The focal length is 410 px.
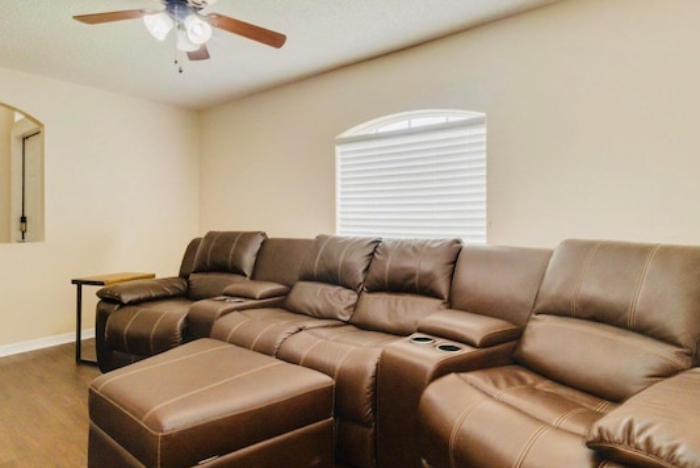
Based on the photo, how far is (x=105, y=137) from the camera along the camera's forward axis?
4.27 m

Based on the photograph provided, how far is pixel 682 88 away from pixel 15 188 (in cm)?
612

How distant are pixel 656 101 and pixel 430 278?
1.51 meters

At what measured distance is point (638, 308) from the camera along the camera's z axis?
1592 millimetres

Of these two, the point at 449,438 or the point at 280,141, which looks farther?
the point at 280,141

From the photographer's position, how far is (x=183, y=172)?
16.3 ft

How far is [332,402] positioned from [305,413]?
6.8 inches

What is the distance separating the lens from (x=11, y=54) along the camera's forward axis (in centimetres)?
327

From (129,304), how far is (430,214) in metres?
2.42

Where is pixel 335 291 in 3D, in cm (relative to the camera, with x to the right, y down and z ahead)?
(-10, 39, 281)

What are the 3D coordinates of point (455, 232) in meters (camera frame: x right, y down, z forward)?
(0.77, -0.02, 2.98)

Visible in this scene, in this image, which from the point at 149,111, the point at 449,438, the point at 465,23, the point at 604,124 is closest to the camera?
the point at 449,438

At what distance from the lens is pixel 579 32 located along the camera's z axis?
2.32 meters

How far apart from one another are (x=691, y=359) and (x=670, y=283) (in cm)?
28

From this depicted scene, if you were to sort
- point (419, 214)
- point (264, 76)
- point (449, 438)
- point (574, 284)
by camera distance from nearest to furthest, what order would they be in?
point (449, 438) → point (574, 284) → point (419, 214) → point (264, 76)

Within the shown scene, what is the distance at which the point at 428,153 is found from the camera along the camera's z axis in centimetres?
310

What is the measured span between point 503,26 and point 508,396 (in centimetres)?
228

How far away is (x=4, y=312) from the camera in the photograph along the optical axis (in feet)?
12.1

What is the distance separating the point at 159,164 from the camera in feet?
15.6

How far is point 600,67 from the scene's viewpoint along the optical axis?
225 cm

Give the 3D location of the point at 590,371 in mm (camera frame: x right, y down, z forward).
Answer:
(941, 535, 1594)

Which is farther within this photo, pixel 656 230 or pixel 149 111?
pixel 149 111
